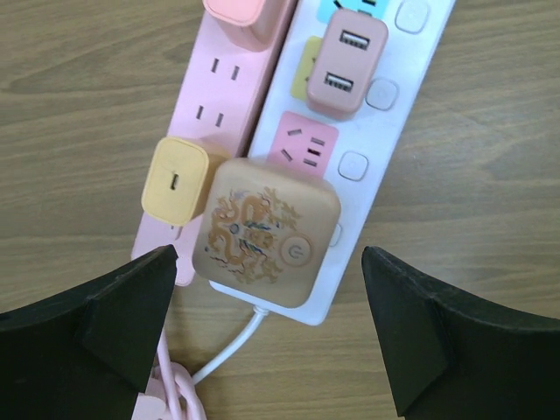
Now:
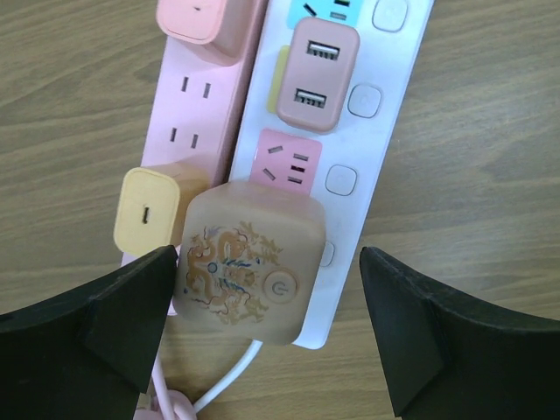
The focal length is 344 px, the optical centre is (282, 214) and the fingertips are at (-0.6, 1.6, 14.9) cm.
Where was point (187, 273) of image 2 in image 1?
[210, 232]
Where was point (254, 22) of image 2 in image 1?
[284, 13]
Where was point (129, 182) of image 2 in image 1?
[161, 149]
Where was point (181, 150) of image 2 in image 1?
[206, 127]
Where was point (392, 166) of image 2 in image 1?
[400, 159]
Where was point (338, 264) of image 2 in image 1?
[343, 245]
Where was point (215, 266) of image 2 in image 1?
[237, 227]
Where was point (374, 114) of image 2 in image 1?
[390, 107]
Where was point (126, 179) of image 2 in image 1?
[158, 147]
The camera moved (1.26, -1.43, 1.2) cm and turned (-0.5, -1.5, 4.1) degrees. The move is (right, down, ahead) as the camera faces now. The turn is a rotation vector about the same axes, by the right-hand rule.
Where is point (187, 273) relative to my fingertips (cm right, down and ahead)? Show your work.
Same point in image 1: (210, 232)
Lens distortion: small
With the camera's turn undone = (210, 232) rotated by (0.5, 1.5, -4.1) degrees = (221, 234)
Parallax in y = 234 - 273 = -39 px
Pixels from centre = 234 - 214 = 20 px
Depth = (focal length * move down - pixels from centre * move ahead) / parallax = (344 * (-1.43) - 20 * 1.2) / (-39) = (-491.92 - 24) / (-39) = -515.92 / (-39) = 13.2 cm
Right of the camera = (x - centre x) * depth / focal length = (187 - 282) * 13.2 / 344 = -3.6 cm
Down from the camera = (y - centre y) * depth / focal length = (273 - 214) * 13.2 / 344 = 2.3 cm
Offset = (right, down, depth) - fingertips = (-3.6, 2.3, 13.2) - (-0.6, 1.6, 14.9) = (-3.0, 0.7, -1.7) cm
Would closing now pinch that exact spot? maybe
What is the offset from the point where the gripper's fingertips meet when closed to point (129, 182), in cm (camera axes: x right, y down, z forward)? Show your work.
Same point in image 1: (161, 149)
Lens distortion: small
With the camera's turn undone = (161, 149) rotated by (0.5, 1.5, -4.1) degrees = (166, 155)
Parallax in x = 166 - 129 = 37 px
Pixels from centre = 166 - 282 = -116 px
Depth = (focal length * move right - pixels from centre * move ahead) / parallax = (344 * 1.26 - (-116) * 1.2) / 37 = (433.44 - (-139.2)) / 37 = 572.64 / 37 = 15.5 cm
Right of the camera = (x - centre x) * depth / focal length = (129 - 282) * 15.5 / 344 = -6.9 cm
Down from the camera = (y - centre y) * depth / focal length = (182 - 214) * 15.5 / 344 = -1.4 cm
Offset = (right, down, depth) - fingertips = (-6.9, -1.4, 15.5) - (-0.6, 1.6, 14.9) = (-6.3, -3.0, 0.6) cm
Would closing now pinch that exact spot? no
